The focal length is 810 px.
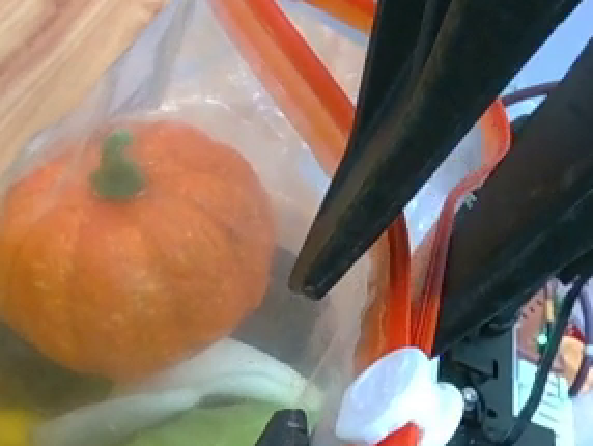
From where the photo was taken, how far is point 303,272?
5.21 inches

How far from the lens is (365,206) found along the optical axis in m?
0.121

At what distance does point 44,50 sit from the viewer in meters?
0.516

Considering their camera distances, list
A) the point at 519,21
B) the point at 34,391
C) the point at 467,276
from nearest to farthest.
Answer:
1. the point at 519,21
2. the point at 467,276
3. the point at 34,391

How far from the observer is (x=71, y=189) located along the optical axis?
21.2cm

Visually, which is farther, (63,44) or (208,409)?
(63,44)

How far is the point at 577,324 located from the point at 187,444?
42.5 cm

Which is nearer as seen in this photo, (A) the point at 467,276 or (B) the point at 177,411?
(A) the point at 467,276

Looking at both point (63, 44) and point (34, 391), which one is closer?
point (34, 391)

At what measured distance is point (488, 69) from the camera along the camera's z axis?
10.7cm

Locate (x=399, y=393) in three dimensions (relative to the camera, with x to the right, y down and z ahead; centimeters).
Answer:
(1.3, 2.1, 9.9)

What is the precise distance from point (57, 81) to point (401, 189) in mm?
423

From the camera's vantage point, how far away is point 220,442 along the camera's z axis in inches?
7.52

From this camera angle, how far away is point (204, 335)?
7.94 inches

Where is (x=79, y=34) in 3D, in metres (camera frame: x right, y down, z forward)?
(-0.139, -0.119, 0.542)

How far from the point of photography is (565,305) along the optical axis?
47.9cm

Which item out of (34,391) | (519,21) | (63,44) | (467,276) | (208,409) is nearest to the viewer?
(519,21)

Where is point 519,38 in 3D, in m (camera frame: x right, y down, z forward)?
(0.028, -0.023, 0.104)

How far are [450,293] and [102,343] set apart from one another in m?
0.107

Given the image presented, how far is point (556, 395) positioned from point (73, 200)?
1.268 ft

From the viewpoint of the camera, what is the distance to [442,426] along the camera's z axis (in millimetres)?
100

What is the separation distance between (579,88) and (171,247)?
0.109 meters
